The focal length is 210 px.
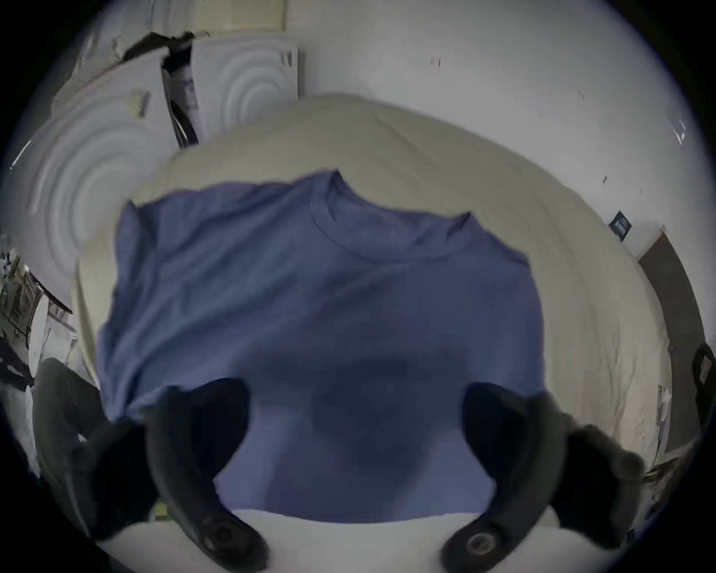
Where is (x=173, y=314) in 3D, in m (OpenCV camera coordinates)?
(-0.155, 0.023, 0.132)

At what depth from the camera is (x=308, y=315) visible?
14.9cm

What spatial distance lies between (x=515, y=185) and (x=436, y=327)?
0.420m

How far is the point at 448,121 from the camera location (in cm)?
68.6

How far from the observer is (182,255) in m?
0.163

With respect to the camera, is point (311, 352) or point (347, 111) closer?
point (311, 352)

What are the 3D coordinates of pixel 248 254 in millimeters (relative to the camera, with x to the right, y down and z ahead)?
(-98, -29, 172)

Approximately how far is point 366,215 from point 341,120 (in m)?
0.394

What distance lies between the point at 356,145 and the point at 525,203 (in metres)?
0.332

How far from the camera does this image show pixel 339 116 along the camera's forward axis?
430 mm

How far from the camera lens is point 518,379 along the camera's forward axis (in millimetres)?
132

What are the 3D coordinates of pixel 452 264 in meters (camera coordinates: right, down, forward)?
(0.089, -0.022, 0.186)

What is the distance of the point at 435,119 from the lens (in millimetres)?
610

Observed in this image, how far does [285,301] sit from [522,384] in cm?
20.5

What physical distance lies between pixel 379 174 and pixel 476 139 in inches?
23.65

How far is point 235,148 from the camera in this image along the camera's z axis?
0.300 meters

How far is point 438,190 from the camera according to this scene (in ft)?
0.838

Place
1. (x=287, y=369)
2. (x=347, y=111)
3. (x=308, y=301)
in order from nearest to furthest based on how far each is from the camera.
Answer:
(x=287, y=369) → (x=308, y=301) → (x=347, y=111)

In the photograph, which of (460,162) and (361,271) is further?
(460,162)

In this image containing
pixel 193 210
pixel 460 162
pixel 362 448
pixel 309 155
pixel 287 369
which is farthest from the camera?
pixel 460 162

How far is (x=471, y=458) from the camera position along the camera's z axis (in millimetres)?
101

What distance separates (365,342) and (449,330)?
6.6 centimetres
